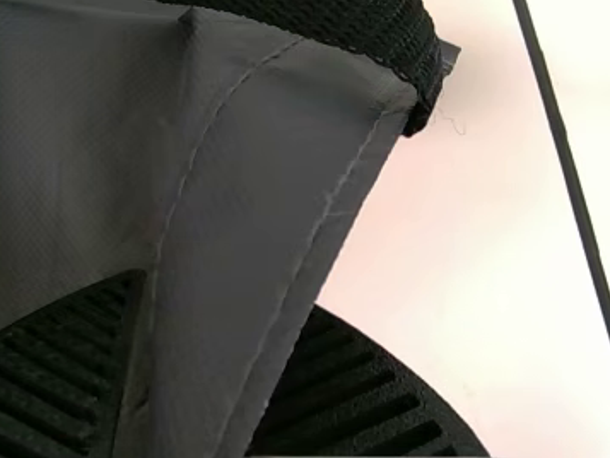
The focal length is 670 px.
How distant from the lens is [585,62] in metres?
0.629

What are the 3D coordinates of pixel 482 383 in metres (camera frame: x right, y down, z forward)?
(0.120, 0.105, 0.469)

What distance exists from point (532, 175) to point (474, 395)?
0.625 ft

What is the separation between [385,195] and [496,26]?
21.1 centimetres

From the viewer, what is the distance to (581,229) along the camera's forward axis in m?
0.568

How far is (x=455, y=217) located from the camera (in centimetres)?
49.5

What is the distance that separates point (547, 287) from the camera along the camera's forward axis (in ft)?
1.731

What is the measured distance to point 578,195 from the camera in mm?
577

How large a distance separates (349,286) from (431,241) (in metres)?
0.080

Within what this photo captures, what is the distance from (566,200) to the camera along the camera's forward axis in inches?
22.28

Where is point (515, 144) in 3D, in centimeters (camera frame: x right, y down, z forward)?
(16.5, -6.7, 54.9)

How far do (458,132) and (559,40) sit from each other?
17.5 centimetres

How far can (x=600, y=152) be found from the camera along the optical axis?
0.607 meters

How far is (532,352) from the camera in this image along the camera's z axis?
1.646 feet

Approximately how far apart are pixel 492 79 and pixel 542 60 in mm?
71

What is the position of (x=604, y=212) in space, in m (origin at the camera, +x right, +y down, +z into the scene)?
(0.249, -0.014, 0.589)

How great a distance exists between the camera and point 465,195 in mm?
506
